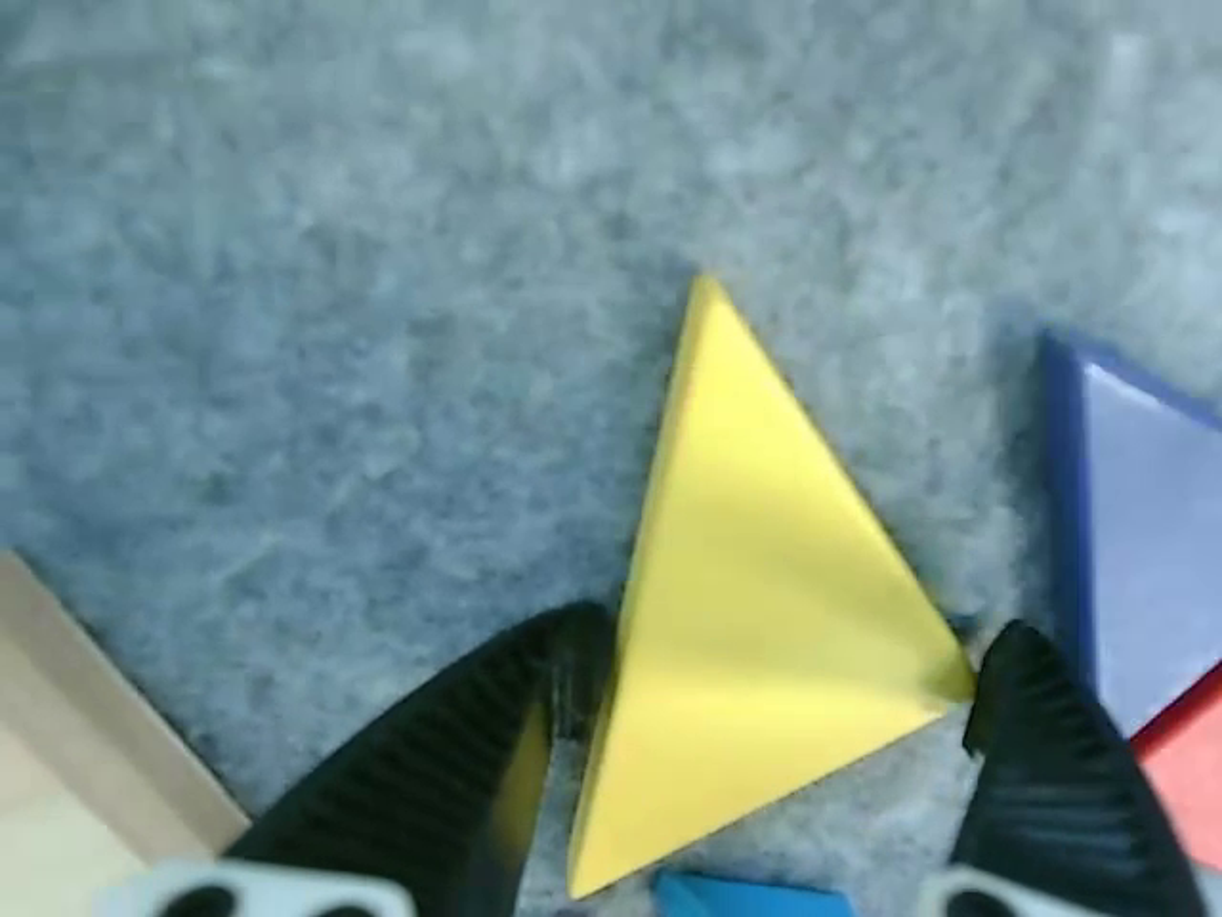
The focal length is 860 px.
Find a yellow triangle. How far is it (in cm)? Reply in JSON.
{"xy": [764, 612], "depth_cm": 10.5}
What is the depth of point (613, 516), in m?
0.10
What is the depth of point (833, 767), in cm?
11.7
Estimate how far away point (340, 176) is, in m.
0.08
